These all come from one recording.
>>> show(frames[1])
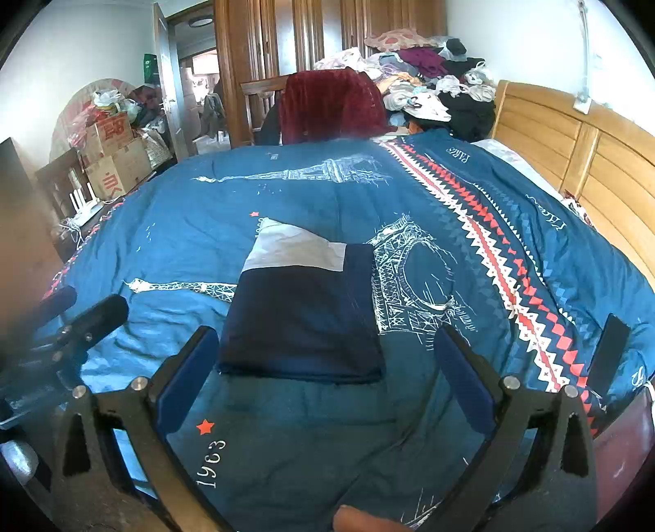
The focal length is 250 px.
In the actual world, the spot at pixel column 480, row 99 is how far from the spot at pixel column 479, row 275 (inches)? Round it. 48 inches.
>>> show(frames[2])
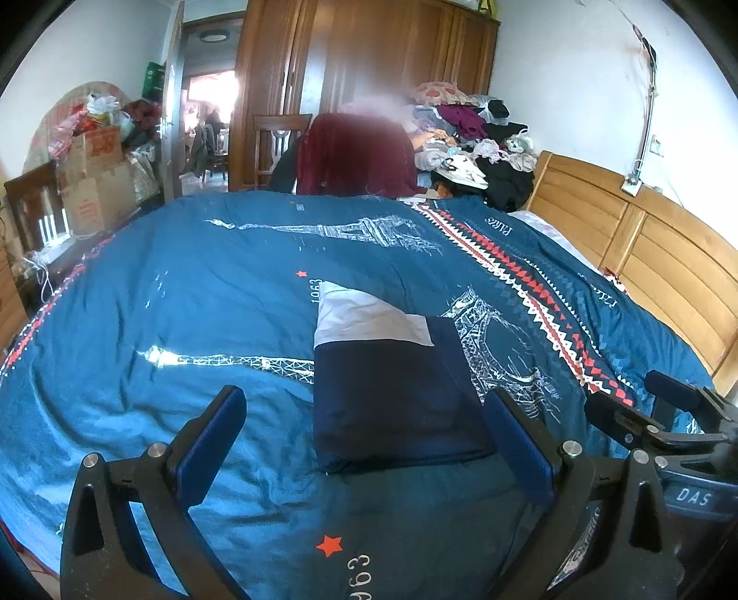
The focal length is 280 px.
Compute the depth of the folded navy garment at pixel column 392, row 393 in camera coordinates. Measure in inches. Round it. 16 inches.
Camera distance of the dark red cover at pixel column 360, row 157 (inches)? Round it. 55 inches.
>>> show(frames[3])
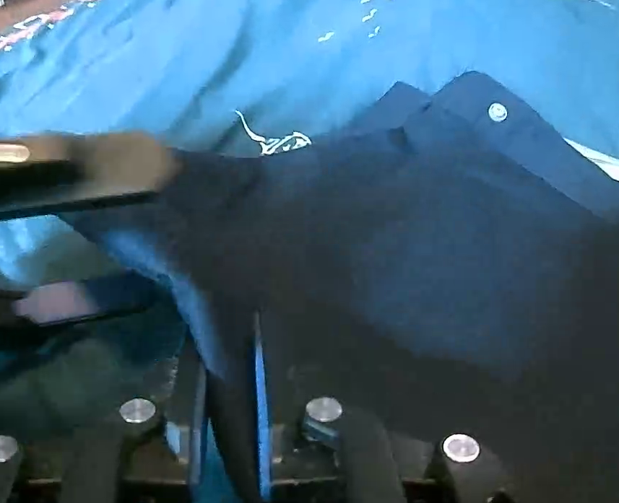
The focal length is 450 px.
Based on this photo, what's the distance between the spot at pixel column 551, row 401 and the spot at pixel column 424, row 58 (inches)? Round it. 15 inches.
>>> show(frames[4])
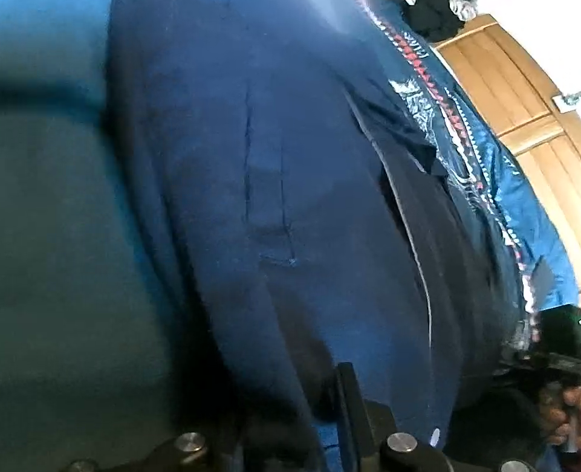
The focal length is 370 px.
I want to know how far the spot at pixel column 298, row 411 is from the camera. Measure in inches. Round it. 4 inches.
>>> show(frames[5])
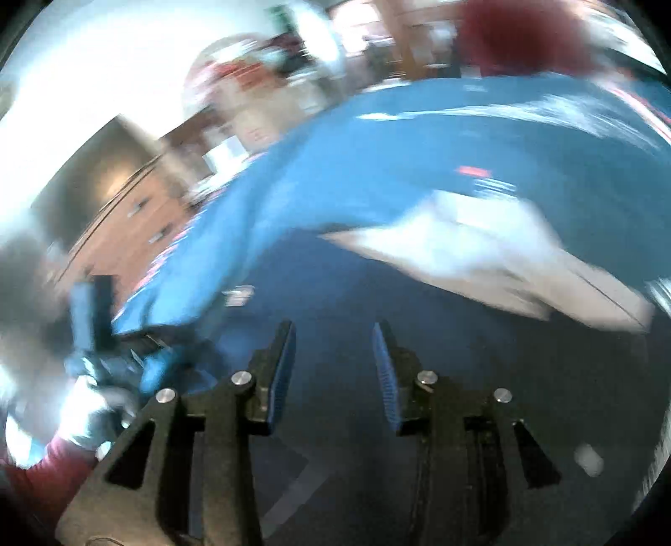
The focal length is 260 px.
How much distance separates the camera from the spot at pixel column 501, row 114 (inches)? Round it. 18 inches.
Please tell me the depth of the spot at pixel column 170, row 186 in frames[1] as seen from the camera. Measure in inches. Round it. 36 inches.
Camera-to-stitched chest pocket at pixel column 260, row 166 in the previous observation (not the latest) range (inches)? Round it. 6 inches.
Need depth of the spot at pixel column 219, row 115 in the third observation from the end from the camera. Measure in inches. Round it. 13 inches.
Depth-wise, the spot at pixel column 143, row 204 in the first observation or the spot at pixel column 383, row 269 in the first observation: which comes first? The spot at pixel column 383, row 269 in the first observation.
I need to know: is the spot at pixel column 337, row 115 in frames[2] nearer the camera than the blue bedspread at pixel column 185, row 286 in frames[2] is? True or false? False.
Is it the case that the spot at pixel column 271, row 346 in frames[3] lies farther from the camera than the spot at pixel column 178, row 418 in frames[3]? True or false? True.
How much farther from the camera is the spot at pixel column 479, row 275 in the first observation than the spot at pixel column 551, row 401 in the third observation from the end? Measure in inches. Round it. 11 inches.
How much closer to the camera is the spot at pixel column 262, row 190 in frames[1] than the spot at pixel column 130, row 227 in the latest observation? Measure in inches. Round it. 11 inches.
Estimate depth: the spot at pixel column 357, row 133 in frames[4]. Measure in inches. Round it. 12 inches.
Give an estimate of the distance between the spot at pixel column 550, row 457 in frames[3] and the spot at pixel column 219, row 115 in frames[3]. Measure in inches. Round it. 13 inches.
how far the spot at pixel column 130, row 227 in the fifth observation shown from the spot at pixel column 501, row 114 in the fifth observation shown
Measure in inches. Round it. 66 inches.
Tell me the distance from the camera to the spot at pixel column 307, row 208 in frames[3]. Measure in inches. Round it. 9 inches.
